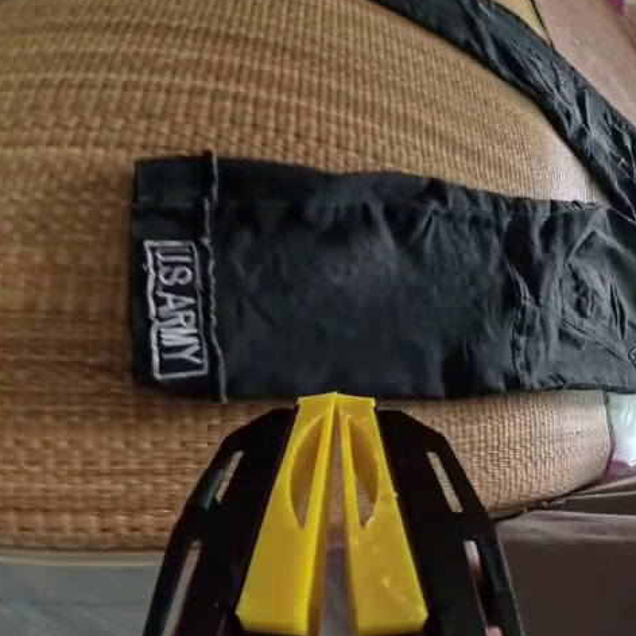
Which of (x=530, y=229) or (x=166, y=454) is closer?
(x=166, y=454)

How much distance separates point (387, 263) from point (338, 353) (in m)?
0.076

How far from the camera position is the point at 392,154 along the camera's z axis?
0.294m

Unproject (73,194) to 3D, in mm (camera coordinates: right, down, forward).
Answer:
(-145, -80, 200)

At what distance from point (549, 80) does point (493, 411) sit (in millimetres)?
510

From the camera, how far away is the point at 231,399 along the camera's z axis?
8.08 inches

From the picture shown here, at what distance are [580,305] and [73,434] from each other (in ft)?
1.595

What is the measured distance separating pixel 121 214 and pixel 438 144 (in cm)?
26.5

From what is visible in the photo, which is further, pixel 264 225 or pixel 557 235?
pixel 557 235

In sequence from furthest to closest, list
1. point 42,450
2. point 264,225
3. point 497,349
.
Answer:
1. point 497,349
2. point 264,225
3. point 42,450

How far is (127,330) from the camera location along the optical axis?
0.198 m

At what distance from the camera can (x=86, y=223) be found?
20.0 cm

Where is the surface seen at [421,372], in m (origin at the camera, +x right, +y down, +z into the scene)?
(0.074, 0.038, 0.263)

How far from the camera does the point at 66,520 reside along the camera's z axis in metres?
0.159

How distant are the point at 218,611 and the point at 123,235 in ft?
0.682

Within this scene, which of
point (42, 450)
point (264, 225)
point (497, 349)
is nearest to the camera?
point (42, 450)

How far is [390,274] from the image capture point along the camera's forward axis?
26.3 centimetres

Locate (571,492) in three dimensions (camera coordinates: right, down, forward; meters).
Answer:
(0.278, 0.178, 0.323)

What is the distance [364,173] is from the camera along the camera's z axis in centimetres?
27.4

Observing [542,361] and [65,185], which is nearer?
[65,185]

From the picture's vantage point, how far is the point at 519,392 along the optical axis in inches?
12.10

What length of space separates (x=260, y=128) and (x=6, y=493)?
275 millimetres

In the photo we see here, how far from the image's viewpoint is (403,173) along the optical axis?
29.0 centimetres
